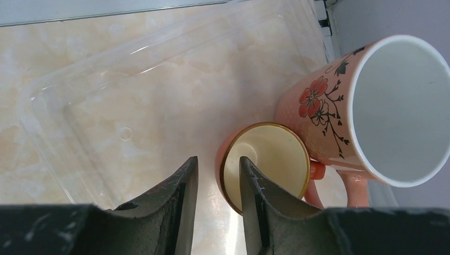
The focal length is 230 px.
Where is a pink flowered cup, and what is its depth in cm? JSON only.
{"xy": [364, 111], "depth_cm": 17.5}
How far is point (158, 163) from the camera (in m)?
0.19
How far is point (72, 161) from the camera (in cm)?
17.0
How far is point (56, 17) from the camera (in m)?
0.17
